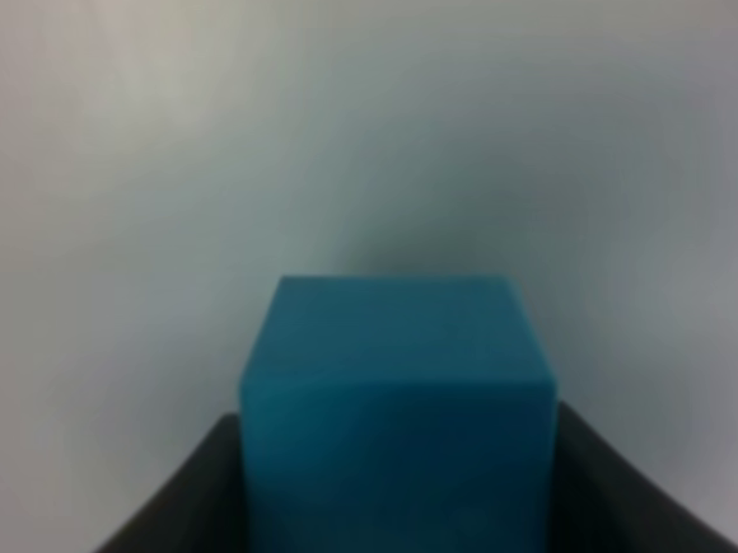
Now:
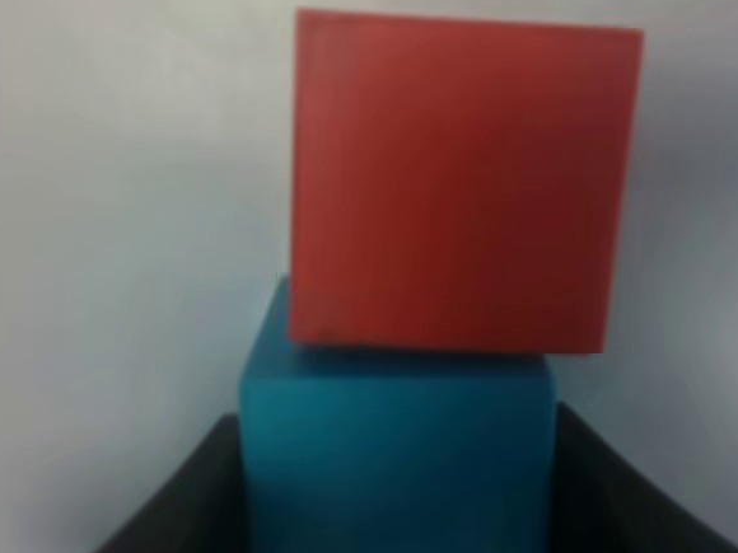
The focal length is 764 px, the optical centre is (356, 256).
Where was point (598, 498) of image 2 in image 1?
on the gripper
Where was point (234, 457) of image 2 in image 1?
on the gripper
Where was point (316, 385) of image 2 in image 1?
moved
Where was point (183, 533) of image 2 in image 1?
on the gripper
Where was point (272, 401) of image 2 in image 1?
moved
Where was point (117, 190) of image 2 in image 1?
out of view
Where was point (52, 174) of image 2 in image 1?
out of view
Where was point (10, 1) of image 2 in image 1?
out of view
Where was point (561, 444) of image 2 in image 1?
on the gripper
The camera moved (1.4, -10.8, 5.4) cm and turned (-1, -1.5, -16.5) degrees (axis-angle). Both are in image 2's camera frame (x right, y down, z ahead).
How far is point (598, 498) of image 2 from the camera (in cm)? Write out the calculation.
Same point in image 1: it moves with the camera, so can't triangulate
Estimated depth: about 8.8 cm
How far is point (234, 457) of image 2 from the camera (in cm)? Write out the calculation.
Same point in image 1: it moves with the camera, so can't triangulate
Estimated depth: about 10.1 cm
